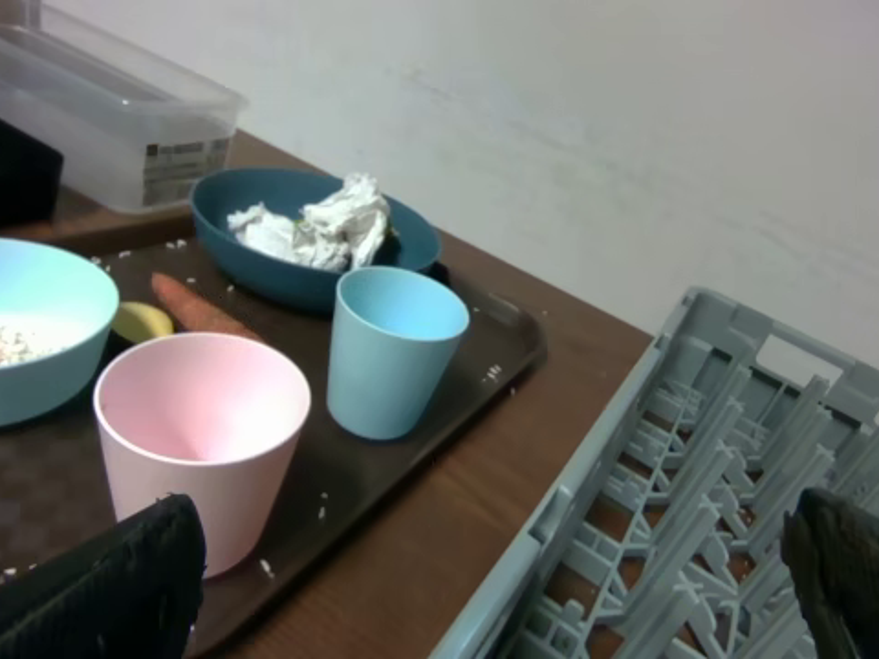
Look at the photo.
(1) The gripper needs to line up with the bowl seen at 2,277; what side-to-side move does that take?
Solution: Left by 10.5 inches.
(2) The gripper needs to line up with the carrot stick seen at 185,304; what side-to-side move does that take?
Solution: Left by 7.5 inches.
(3) The gripper needs to line up with the brown tray seen at 22,473; what side-to-side move does that take?
Solution: Left by 8.2 inches.
(4) find the forward offset of the brown tray seen at 22,473 from the fingertips along the approach axis
Solution: About 5.5 inches.
(5) What's the approach-axis offset to the carrot stick seen at 185,304 from the fingertips?
Solution: About 10.9 inches.
(6) How much further along its pointing direction must the tool tip go to reach the level of the bowl seen at 2,277?
Solution: About 9.2 inches.
